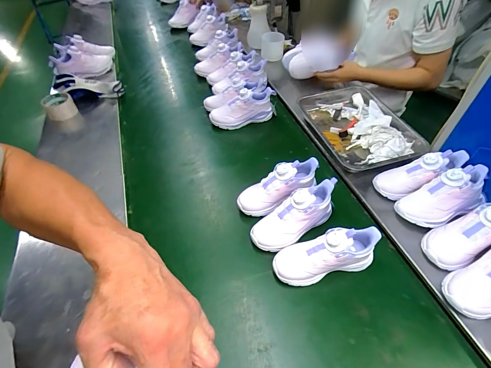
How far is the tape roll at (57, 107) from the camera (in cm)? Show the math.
Opposite edges: (51, 94), (64, 120)
Actual size across the line of sight ~ 10.6 cm
Apparent size = sqrt((64 - 51)**2 + (120 - 94)**2) = 29 px
Focal length ~ 280 px
Depth = focal length * actual size / apparent size = 280 * 10.6 / 29 = 102.3 cm
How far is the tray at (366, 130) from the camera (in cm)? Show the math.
Opposite edges: (299, 101), (429, 149)
Actual size across the line of sight ~ 41.2 cm
Apparent size = sqrt((429 - 299)**2 + (149 - 101)**2) = 139 px
Depth = focal length * actual size / apparent size = 280 * 41.2 / 139 = 83.0 cm
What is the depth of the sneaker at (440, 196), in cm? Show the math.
Opposite edges: (400, 216), (487, 167)
Actual size across the line of sight ~ 22.0 cm
Apparent size = sqrt((487 - 400)**2 + (216 - 167)**2) = 100 px
Depth = focal length * actual size / apparent size = 280 * 22.0 / 100 = 61.6 cm
